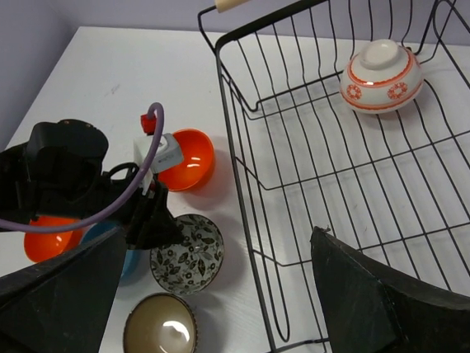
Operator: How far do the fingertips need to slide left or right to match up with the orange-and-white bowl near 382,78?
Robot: right: 21.0 cm
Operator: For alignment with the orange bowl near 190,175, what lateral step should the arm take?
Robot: left: 6.2 cm
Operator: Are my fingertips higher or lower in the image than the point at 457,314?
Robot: higher
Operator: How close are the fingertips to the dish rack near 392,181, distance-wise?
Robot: about 38.3 cm
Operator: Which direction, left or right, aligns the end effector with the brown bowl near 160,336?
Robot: left
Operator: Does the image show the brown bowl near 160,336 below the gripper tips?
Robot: yes
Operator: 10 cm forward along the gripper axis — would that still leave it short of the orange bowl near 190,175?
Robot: yes
